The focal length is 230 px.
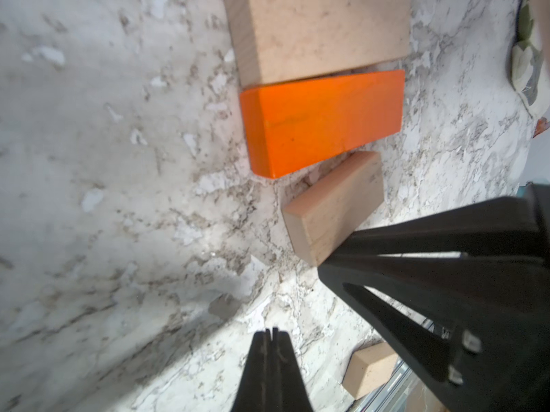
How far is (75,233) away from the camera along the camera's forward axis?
0.06 m

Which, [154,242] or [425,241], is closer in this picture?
[154,242]

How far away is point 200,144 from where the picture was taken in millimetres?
78

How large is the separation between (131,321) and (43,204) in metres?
0.04

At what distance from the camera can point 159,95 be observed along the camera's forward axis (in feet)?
0.22

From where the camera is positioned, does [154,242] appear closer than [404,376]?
Yes

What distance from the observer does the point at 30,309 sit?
5.9 centimetres

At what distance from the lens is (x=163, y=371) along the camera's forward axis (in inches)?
3.47

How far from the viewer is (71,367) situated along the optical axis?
0.07 meters

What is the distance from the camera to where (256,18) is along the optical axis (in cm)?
6.6

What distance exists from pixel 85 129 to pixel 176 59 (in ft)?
0.10

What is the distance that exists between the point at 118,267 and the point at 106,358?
31 millimetres

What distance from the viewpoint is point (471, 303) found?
70 mm

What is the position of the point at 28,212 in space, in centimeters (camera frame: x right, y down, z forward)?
(-6.2, 0.1, 5.5)

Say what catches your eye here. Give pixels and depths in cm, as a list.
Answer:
- big tan block (319, 35): 8.2 cm

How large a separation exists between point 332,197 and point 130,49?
0.282ft

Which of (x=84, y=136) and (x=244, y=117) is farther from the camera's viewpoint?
(x=244, y=117)

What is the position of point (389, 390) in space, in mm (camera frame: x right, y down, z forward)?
(128, 193, 261)
